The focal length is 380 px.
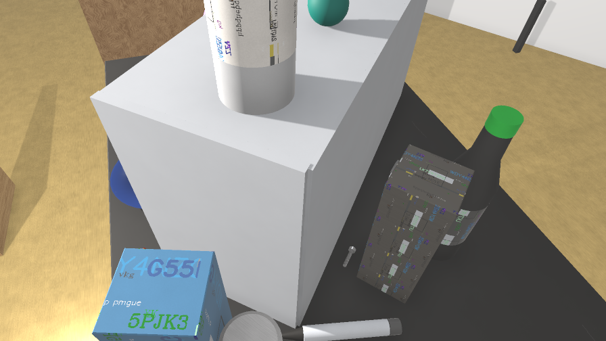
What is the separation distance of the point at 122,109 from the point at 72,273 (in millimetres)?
1479

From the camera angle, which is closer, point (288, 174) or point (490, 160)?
point (288, 174)

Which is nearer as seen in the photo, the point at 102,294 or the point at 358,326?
the point at 358,326

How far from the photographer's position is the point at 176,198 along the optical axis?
33.9cm

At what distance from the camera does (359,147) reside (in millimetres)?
424

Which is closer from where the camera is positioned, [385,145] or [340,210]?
[340,210]

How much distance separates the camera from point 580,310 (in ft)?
1.56

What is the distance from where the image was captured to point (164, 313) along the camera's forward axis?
0.26m

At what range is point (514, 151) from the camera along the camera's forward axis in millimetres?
2016

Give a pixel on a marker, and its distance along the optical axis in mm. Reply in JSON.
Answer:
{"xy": [345, 330], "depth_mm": 430}

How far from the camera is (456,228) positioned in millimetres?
457

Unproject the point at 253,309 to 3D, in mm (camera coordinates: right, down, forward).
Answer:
(-60, 170, 460)

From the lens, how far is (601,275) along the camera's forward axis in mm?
1541

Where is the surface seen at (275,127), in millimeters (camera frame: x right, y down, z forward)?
(-20, -31, 269)

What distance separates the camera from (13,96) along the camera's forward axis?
7.116 ft

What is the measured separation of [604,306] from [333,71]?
47.0 cm

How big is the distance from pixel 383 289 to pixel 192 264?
0.28 m

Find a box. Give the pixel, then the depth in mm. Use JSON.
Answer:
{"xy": [164, 298], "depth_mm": 263}

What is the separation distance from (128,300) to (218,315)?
0.260 ft
